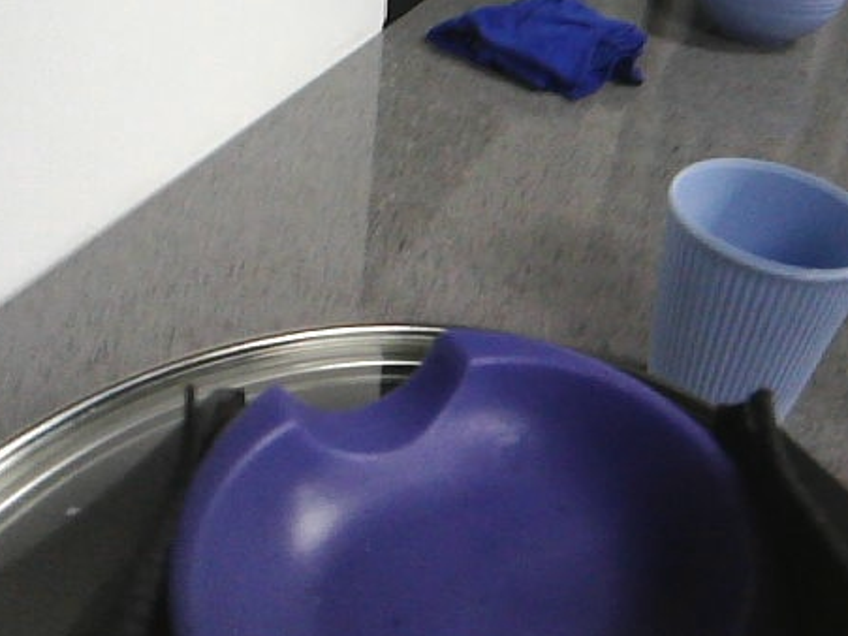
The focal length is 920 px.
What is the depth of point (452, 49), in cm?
74.3
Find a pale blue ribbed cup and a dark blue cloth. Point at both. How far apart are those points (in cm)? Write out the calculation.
Pale blue ribbed cup: pixel (754, 275), depth: about 33.3 cm
Dark blue cloth: pixel (549, 40), depth: about 71.4 cm
Difference across the image: about 15.7 cm
Depth difference = 71.4 - 33.3 = 38.1 cm
Straight-line distance = sqrt(difference across the image^2 + depth difference^2) = sqrt(15.7^2 + 38.1^2) = 41.2 cm
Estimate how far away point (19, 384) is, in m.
0.372
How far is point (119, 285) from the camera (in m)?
0.434
